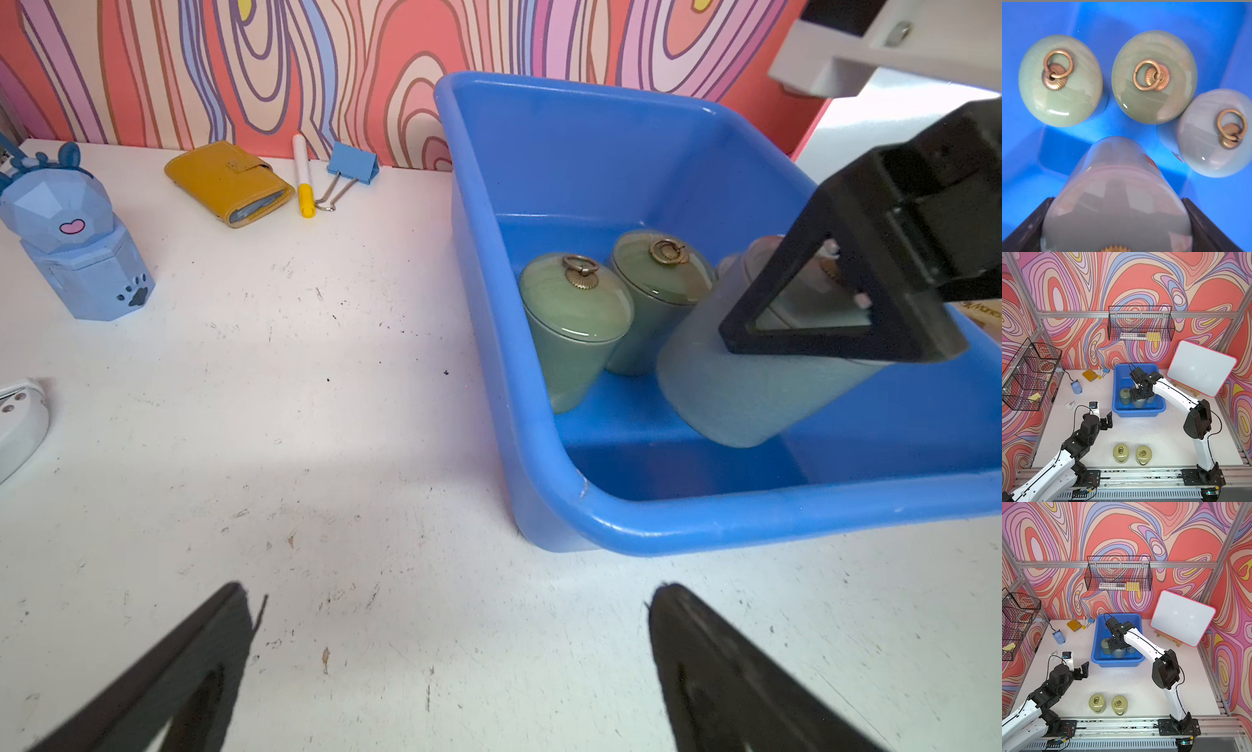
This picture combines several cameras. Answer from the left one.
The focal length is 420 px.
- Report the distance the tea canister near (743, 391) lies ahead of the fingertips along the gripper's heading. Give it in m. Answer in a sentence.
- Projected onto the approach axis, the distance from the fingertips to the tea canister near (743, 391) comes to 0.13m.
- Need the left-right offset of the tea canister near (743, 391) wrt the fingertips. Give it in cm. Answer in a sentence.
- The arm's lateral step to align the jaws with the tea canister near (743, 391) is 16cm to the right.
